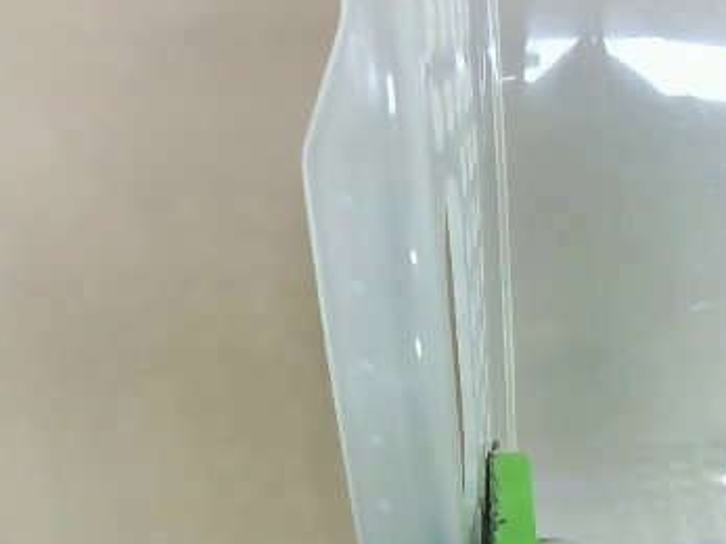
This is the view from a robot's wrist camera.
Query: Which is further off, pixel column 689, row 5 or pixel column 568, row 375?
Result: It would be pixel column 568, row 375.
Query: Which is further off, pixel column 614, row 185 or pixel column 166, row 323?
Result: It would be pixel column 166, row 323.
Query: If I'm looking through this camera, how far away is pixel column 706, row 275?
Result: It's about 0.158 m away.
